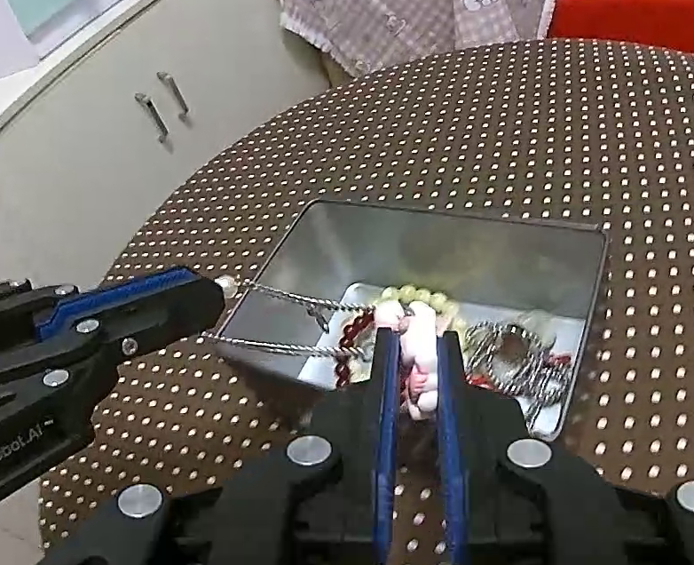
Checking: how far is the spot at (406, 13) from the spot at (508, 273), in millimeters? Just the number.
982
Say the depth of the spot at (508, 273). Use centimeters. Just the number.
24.0
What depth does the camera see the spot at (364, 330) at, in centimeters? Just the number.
27.1
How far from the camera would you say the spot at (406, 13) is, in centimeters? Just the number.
104.7
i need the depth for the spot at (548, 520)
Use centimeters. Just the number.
6.5
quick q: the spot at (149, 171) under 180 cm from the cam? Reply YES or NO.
YES
